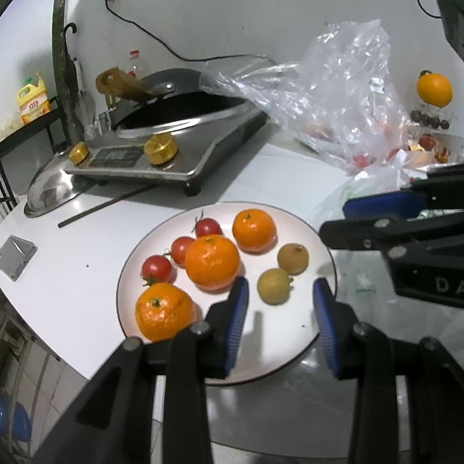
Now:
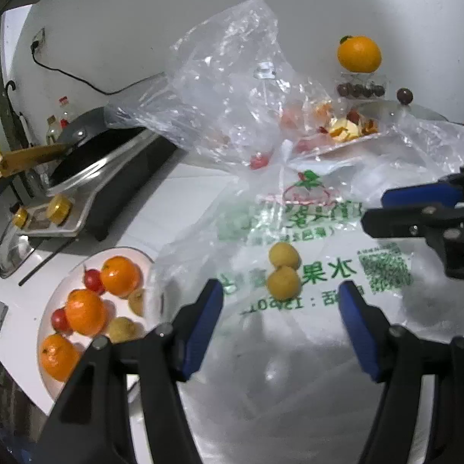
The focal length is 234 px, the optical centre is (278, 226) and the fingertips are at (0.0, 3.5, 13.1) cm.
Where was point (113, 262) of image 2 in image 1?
[257, 214]
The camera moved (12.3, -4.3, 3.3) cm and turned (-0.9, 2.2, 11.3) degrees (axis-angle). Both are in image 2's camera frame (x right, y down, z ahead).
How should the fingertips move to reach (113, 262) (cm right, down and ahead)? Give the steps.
In image 1: (257, 214)
Lens distortion: too large to triangulate
Estimated depth ≈ 17.5 cm
Right of the camera ≈ -15.3 cm
Down from the camera ≈ 3.4 cm
From the fingertips = (right, down, depth) − fingertips = (-15.3, 3.4, 17.5) − (0.0, 3.5, 13.1) = (-15.3, -0.1, 4.4) cm
Is that point where the fingertips would close? no
